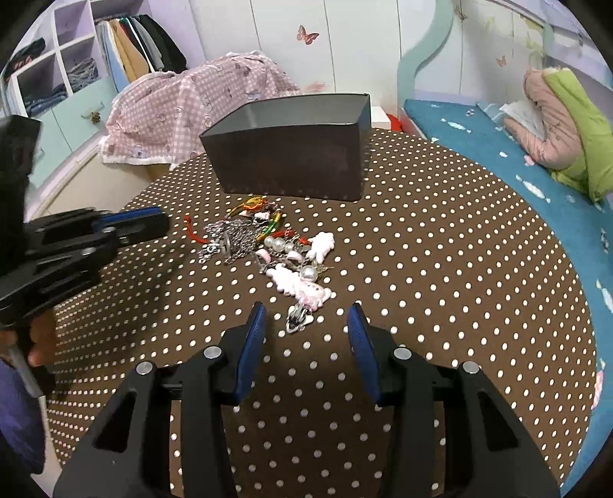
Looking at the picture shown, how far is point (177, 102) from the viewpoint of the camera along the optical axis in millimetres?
577

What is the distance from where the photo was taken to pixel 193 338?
134 millimetres

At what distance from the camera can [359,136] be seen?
0.149 metres

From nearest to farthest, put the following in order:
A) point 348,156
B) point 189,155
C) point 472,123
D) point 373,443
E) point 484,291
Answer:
point 373,443 → point 484,291 → point 348,156 → point 189,155 → point 472,123

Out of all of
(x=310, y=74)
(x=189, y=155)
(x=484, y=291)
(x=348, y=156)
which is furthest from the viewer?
(x=310, y=74)

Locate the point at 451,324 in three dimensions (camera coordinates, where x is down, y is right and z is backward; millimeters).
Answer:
(43, 84, -113)

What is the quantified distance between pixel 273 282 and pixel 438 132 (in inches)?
41.37

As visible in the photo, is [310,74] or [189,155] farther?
[310,74]

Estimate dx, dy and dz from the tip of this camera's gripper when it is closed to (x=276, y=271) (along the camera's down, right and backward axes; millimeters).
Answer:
(-23, -19, -18)

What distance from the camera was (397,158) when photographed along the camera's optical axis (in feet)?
0.741

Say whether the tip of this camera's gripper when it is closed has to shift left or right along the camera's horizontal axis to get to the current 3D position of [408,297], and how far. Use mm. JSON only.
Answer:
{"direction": "right", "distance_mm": 60}

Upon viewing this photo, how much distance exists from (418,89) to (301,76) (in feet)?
2.295

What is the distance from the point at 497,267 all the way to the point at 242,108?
0.287m

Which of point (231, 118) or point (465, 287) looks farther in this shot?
point (231, 118)

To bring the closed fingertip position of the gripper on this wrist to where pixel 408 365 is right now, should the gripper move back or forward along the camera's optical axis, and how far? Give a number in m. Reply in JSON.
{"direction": "back", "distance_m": 0.063}

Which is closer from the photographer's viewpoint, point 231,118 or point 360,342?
point 360,342

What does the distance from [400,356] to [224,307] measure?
0.115 meters

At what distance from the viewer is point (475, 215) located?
0.159 m

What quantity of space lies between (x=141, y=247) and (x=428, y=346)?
264 millimetres

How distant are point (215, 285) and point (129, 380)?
0.356 ft

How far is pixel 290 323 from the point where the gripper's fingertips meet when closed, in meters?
0.011

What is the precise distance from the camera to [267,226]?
18.0 centimetres

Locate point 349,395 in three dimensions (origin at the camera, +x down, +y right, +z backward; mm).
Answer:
(73, 22, -101)

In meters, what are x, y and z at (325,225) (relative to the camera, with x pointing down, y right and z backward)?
(-0.018, 0.015, -0.178)

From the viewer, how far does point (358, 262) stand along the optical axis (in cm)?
15.3

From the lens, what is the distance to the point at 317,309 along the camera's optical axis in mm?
136

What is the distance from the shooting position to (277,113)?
18.9 centimetres
